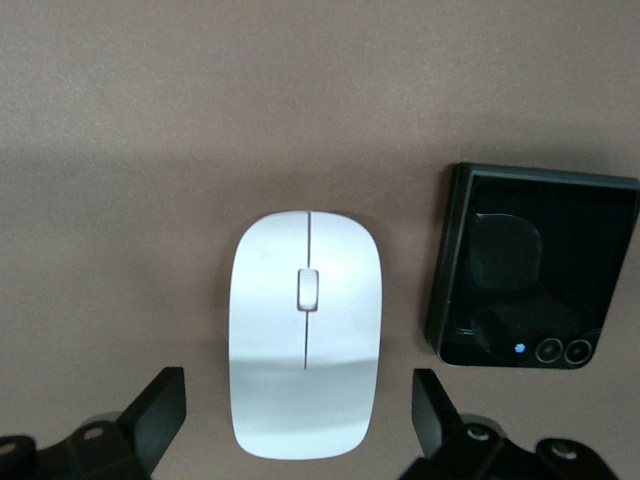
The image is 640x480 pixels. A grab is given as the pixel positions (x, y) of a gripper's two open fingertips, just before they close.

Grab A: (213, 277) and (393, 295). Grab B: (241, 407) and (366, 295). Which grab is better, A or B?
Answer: A

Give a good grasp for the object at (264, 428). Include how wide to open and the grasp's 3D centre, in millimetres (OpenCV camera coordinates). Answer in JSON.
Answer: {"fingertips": [[206, 340], [394, 337]], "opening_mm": 79, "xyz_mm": [-9, 40, 162]}

